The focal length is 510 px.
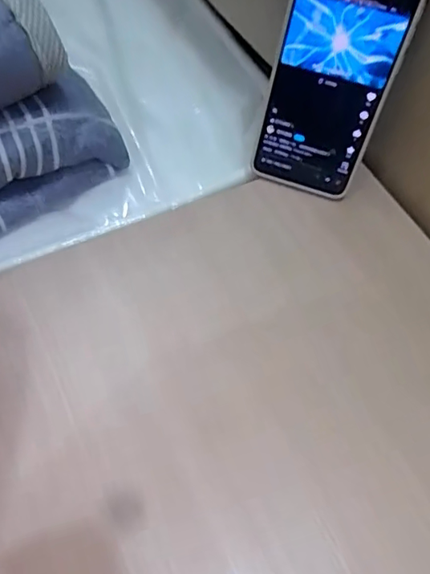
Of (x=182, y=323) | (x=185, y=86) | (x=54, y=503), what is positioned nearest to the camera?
(x=54, y=503)

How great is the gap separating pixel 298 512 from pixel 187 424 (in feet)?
0.264

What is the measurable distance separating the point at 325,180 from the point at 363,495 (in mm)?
227

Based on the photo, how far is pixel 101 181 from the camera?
1.350 ft

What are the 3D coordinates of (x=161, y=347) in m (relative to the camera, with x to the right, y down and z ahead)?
(-0.035, 0.040, 0.325)

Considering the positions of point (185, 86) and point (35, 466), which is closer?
point (35, 466)

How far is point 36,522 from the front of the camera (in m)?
0.264

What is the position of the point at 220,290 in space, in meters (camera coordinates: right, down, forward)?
(0.002, 0.004, 0.351)

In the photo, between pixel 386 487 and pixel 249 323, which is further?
pixel 249 323

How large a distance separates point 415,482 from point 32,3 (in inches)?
14.59

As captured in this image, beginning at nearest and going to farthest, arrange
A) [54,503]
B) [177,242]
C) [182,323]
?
[54,503] < [182,323] < [177,242]

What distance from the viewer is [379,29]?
1.133ft

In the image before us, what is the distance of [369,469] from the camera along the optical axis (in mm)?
301

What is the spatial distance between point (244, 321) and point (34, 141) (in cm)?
18.7

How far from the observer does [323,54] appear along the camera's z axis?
0.364m

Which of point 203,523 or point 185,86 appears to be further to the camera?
point 185,86

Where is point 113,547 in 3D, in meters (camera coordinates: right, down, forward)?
(-0.056, 0.144, 0.262)

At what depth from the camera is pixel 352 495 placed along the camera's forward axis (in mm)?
291

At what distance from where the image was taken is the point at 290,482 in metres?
0.290

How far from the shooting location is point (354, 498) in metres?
0.290

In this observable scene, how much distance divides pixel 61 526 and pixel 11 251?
0.693ft

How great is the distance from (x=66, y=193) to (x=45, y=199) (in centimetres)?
1.7

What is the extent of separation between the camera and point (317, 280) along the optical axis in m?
0.360
